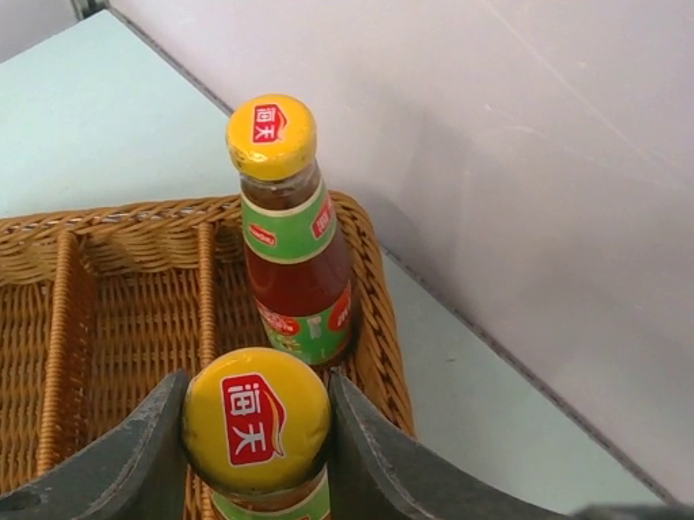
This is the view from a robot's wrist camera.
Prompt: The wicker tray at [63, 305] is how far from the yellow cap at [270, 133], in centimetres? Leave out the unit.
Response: 18.8

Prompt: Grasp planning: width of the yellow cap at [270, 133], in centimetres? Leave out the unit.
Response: 3.2

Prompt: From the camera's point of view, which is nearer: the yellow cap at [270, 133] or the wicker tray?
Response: yellow cap

